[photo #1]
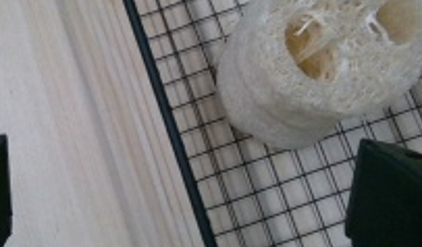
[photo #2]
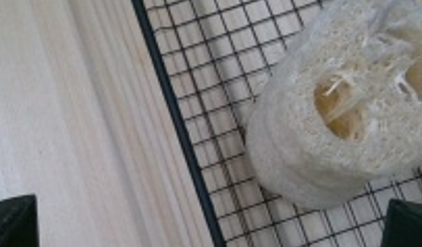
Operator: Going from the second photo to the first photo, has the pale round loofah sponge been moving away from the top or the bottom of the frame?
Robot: The bottom
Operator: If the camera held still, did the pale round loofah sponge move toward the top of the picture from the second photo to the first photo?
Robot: Yes
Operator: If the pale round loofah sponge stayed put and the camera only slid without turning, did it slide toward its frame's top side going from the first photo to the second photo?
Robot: Yes
